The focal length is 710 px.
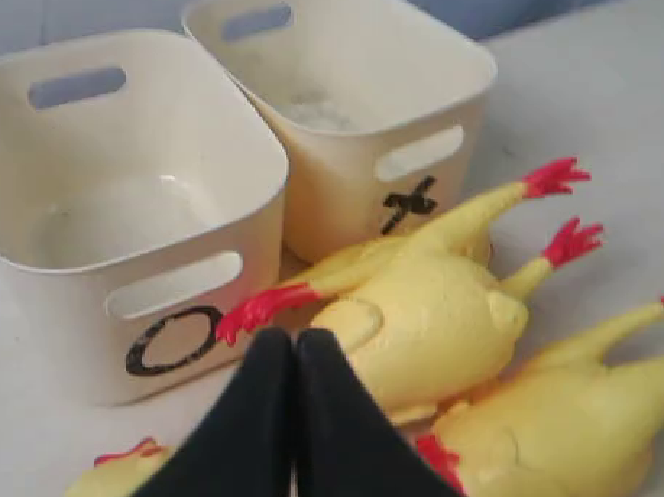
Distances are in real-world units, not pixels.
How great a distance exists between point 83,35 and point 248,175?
330 millimetres

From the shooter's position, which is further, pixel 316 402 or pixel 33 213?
pixel 33 213

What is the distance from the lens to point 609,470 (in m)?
0.38

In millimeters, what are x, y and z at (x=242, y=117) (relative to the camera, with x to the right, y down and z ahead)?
(-63, -92, 490)

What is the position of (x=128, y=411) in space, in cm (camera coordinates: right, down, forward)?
(-13.4, 10.6, 47.1)

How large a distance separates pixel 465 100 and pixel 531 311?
16.8 cm

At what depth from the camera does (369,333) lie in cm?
39.3

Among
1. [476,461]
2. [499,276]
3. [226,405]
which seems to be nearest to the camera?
[226,405]

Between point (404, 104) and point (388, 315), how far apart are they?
0.927 feet

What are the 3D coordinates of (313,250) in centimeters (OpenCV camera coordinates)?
(-1.5, 0.2, 54.8)

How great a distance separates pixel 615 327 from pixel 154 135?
0.39m

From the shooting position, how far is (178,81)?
1.839ft

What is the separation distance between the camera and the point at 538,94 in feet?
2.49

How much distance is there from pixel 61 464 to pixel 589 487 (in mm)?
301

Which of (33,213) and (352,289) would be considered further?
(33,213)

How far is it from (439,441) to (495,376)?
0.06 m

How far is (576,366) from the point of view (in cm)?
42.0

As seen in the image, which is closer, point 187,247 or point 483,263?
point 187,247

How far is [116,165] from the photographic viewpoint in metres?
0.61

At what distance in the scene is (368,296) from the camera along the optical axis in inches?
16.05

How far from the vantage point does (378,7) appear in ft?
2.03

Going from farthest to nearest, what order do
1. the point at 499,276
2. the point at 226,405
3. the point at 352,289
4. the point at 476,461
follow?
the point at 499,276
the point at 352,289
the point at 476,461
the point at 226,405

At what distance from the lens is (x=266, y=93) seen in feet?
2.22
